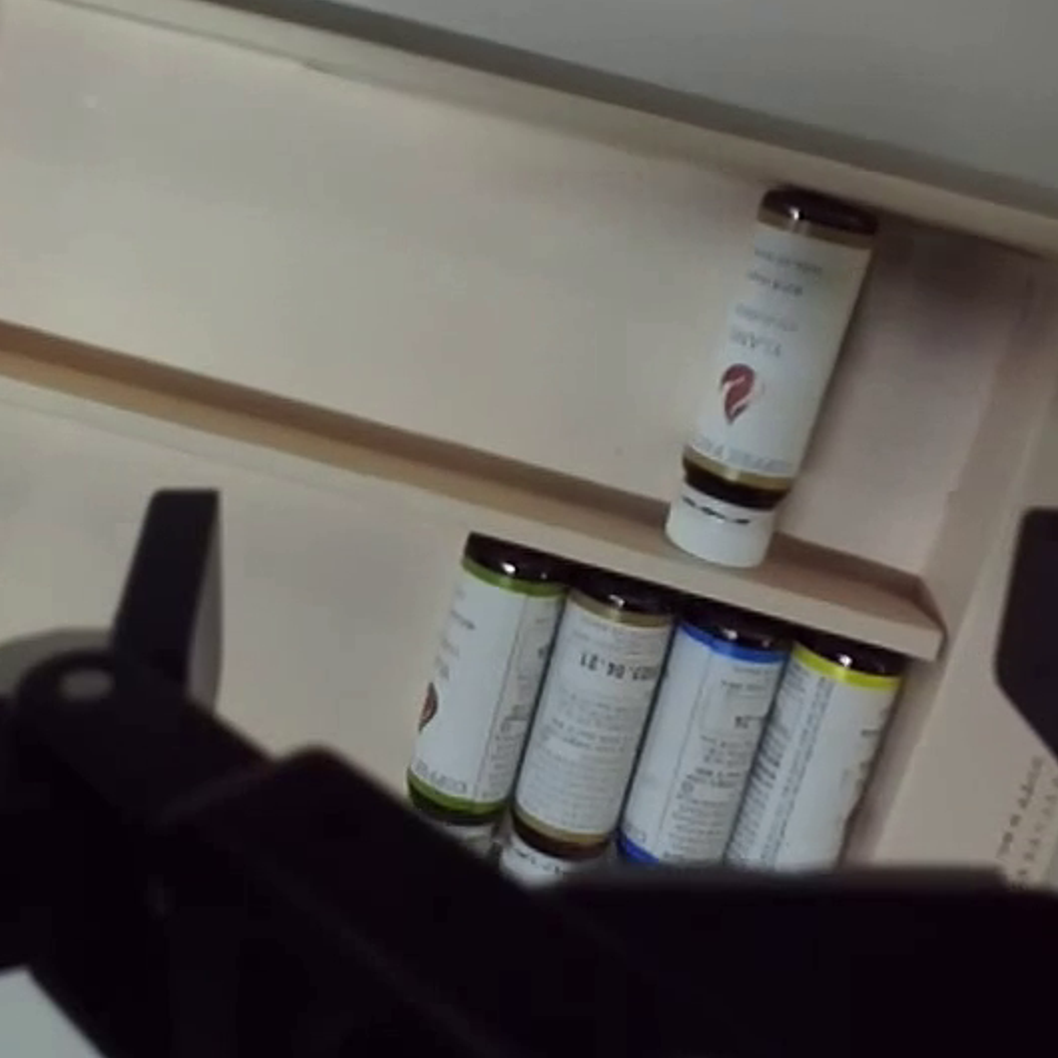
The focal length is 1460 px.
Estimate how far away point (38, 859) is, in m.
0.114
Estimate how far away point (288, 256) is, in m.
0.326
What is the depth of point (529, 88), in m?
0.306
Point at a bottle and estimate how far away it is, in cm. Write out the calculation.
Position in the image: (813, 232)
Edges: (712, 562), (825, 198)
Size in pixels = √((825 - 712)² + (562 - 198)²) = 381 px
Physical size ≈ 8.0 cm
Depth = focal length × physical size / size in pixels = 1460 × 8.0 / 381 = 30.7 cm
